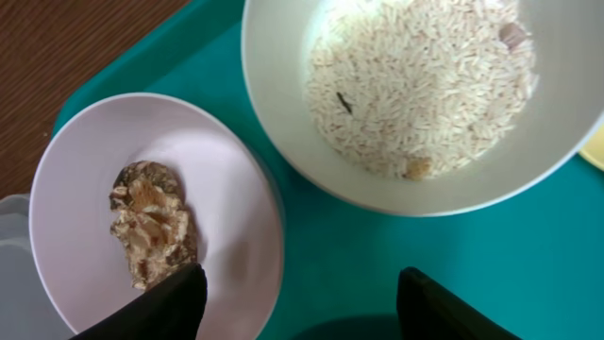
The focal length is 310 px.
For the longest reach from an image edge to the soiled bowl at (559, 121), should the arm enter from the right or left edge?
left

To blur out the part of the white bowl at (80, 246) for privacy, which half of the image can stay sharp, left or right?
right

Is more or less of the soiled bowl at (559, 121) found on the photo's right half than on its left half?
more

